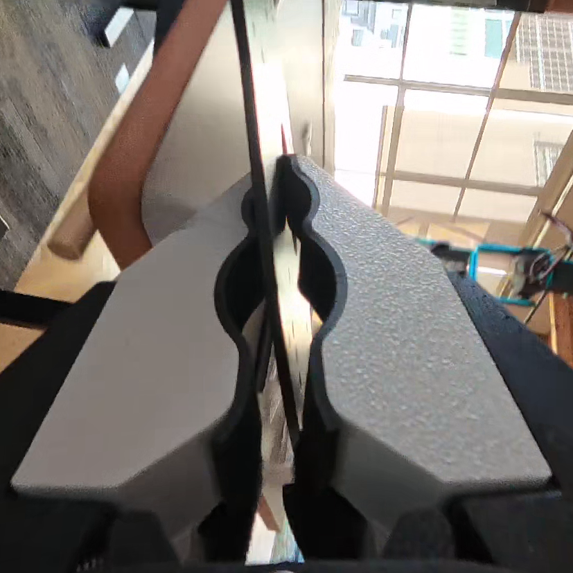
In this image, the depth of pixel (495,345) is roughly 84 mm.
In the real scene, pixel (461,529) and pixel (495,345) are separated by 29 mm, point to point.
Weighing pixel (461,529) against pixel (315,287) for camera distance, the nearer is pixel (461,529).
